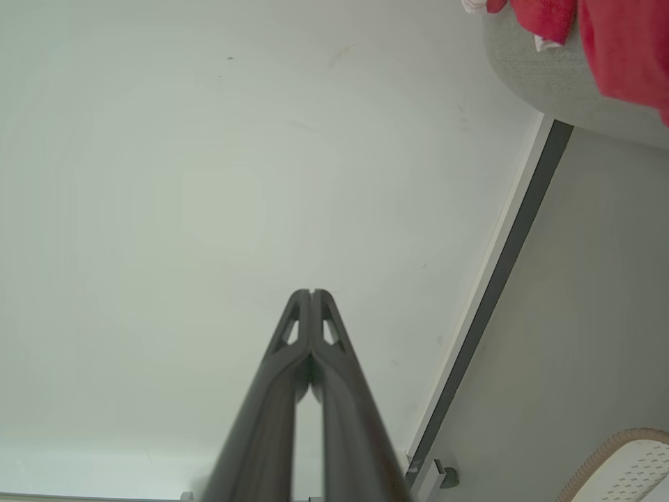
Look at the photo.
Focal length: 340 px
The spot at (x=156, y=364) is how far from the camera? Answer: About 30.8 inches
Pick the farther one: the spot at (x=152, y=49) or the spot at (x=527, y=125). Answer: The spot at (x=527, y=125)
camera distance: the spot at (x=224, y=291) less than the spot at (x=401, y=344)? (yes/no) Answer: Yes
